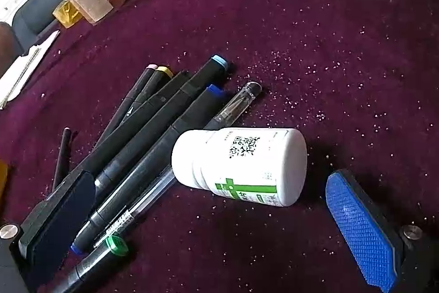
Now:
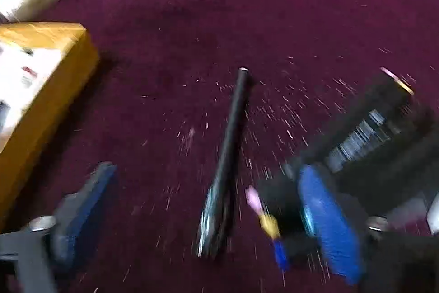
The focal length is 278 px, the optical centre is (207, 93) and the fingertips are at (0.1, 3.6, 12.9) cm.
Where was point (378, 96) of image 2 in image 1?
[136, 94]
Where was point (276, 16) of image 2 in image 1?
[97, 73]
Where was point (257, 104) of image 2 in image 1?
[76, 149]
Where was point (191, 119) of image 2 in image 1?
[47, 180]
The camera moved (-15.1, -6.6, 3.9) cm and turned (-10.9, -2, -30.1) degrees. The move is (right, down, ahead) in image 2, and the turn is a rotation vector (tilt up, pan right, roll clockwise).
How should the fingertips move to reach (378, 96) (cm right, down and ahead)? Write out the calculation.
Match in image 1: (136, 94)
Lens distortion: too large to triangulate
Depth: about 16.9 cm
Right of the camera: about 12.1 cm
Down from the camera: about 0.2 cm
From the fingertips = (right, down, depth) - fingertips = (12.1, 0.2, 16.9) - (0.1, 3.6, 12.9) = (12.0, -3.4, 4.0) cm
Between the fingers? no
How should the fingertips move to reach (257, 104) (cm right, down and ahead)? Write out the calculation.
Match in image 1: (76, 149)
Lens distortion: too large to triangulate
Depth: about 20.4 cm
Right of the camera = (x - centre x) * depth / focal length = (257 - 207) * 20.4 / 278 = 3.7 cm
Down from the camera = (y - centre y) * depth / focal length = (104 - 93) * 20.4 / 278 = 0.8 cm
From the fingertips = (right, down, depth) - fingertips = (3.7, 0.8, 20.4) - (0.1, 3.6, 12.9) = (3.6, -2.8, 7.5) cm
Between the fingers? no
